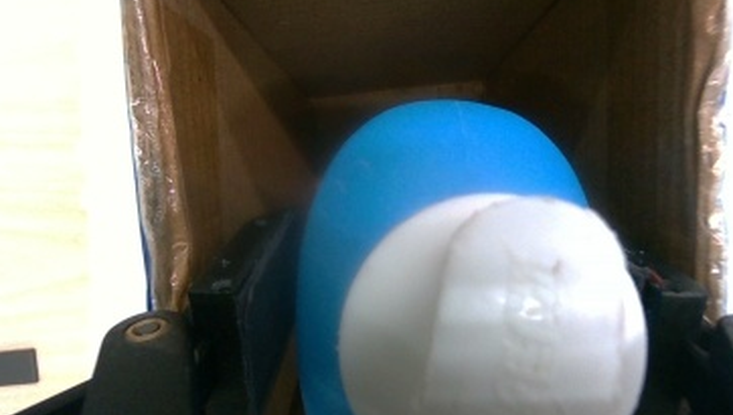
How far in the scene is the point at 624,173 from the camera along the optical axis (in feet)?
0.31

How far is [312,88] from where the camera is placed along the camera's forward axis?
0.674 feet

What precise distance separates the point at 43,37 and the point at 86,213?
0.11m

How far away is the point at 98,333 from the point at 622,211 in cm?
28.9

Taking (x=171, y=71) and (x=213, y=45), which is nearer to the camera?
(x=171, y=71)

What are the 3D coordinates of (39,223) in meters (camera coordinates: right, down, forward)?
(-0.196, 0.010, 0.268)

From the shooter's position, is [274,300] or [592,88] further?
[592,88]

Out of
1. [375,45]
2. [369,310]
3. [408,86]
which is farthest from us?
[408,86]

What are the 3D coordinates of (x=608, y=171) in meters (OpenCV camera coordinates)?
(0.056, -0.008, 0.100)

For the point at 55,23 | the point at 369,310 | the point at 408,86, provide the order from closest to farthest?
1. the point at 369,310
2. the point at 408,86
3. the point at 55,23

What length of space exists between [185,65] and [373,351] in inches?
2.57

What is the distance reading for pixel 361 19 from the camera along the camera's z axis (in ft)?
0.42

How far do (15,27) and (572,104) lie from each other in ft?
1.02

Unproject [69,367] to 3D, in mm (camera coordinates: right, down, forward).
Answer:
(-180, 97, 271)

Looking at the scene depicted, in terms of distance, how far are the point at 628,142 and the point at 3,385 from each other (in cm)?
35.4

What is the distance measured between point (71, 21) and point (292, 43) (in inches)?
7.97

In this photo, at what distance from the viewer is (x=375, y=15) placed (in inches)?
5.01

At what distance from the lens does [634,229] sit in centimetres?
8.2

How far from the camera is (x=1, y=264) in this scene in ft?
0.89

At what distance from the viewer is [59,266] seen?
26.8cm

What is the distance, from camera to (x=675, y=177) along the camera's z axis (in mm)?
80

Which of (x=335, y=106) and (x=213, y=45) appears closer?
(x=213, y=45)

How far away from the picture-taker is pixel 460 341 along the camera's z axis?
0.06 metres
